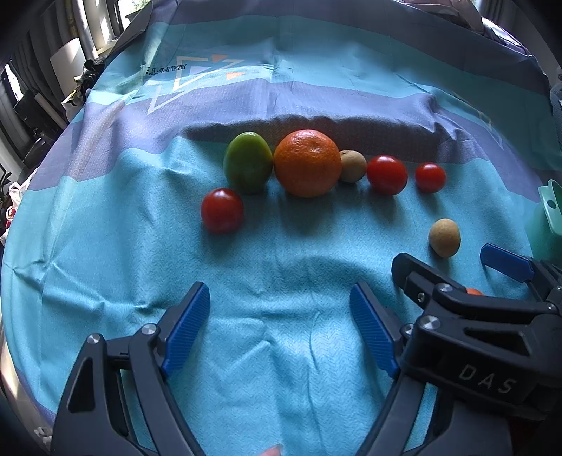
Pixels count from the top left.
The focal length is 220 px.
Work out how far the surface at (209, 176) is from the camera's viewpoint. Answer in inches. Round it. Roughly 6 in.
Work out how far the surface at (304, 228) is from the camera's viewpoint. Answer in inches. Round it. Estimated at 5 in.
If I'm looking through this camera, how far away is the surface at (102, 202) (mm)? Close to 144 mm.
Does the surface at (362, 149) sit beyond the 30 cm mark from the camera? no
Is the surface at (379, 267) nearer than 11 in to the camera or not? yes
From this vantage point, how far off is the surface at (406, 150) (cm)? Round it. 16 cm or so.
